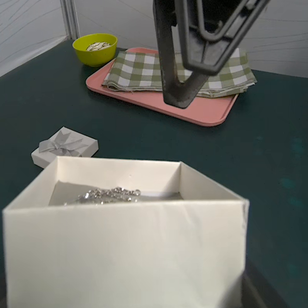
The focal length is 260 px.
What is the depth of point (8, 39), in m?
0.69
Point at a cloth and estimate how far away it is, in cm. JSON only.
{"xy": [138, 73], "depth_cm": 59.8}
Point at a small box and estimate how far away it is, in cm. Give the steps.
Position in the image: (65, 146)
Endpoints: (31, 152), (92, 138)
Span in the image = √((92 - 31)² + (152 - 138)²) = 63 px
Real span ≈ 9.4 cm
Depth = focal length × real span / span in the image = 260 × 9.4 / 63 = 38.8 cm
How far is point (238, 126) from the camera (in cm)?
44.2
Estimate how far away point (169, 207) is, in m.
0.07
